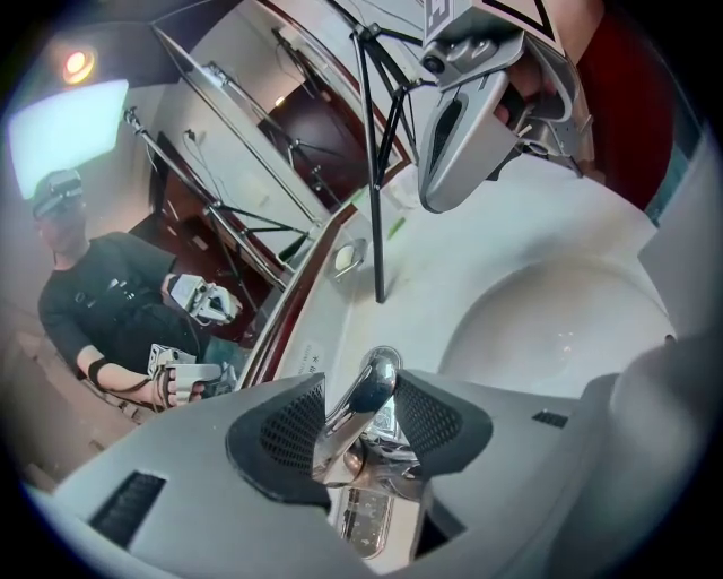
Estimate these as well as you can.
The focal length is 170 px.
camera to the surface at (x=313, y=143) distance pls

54.4 centimeters

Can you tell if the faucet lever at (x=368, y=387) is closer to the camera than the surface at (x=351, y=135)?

Yes

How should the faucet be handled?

Grip its handle gently and move it slowly, without forcing it or scratching the chrome.

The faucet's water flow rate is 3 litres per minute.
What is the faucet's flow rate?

3 litres per minute

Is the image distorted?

Yes, strong fisheye distortion with dark corners.

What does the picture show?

A gripper's jaws are around a chrome faucet at a white sink, with a second gripper above and a mirror reflecting a person in a dark shirt wearing a head-mounted device.

